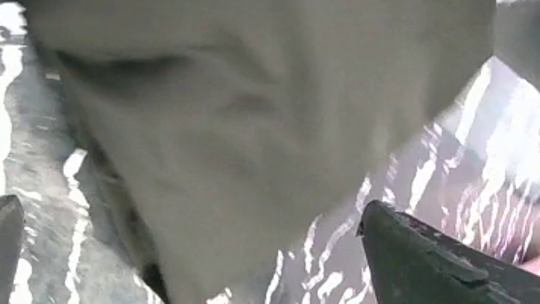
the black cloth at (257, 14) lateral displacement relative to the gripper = right 2.1 cm
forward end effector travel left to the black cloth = 8.4 cm
